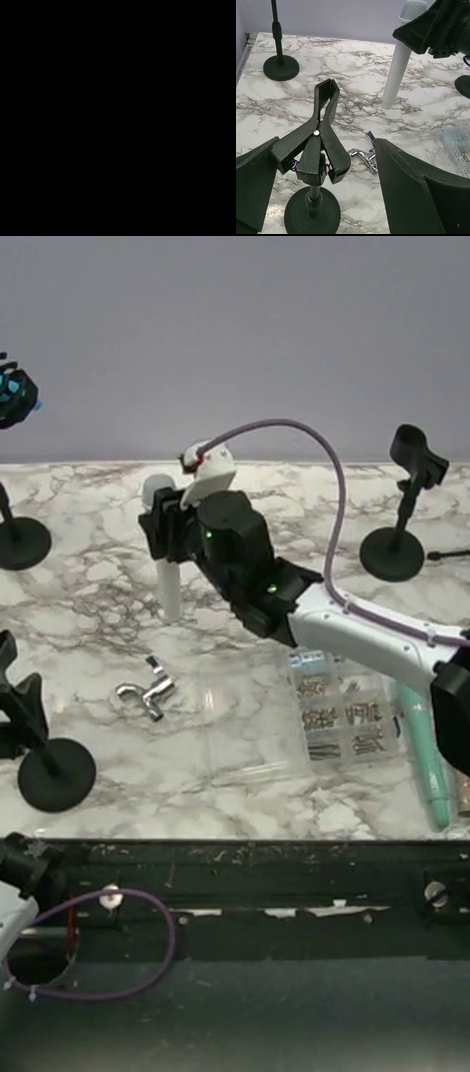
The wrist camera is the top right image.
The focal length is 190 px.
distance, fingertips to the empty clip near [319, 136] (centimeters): 2
